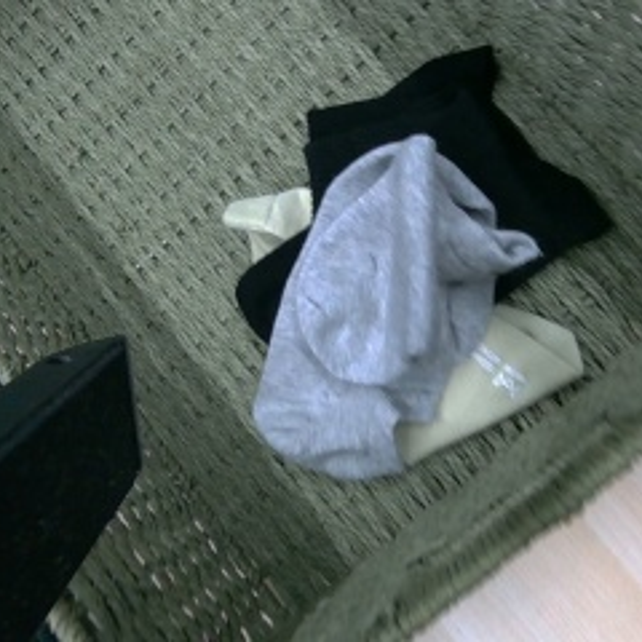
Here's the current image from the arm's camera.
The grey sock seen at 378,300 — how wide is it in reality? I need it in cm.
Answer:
8 centimeters
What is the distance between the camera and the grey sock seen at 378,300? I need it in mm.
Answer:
232 millimeters
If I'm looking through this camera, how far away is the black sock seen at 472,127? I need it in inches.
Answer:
9 inches
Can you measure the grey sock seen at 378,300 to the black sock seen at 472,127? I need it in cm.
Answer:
8 centimeters
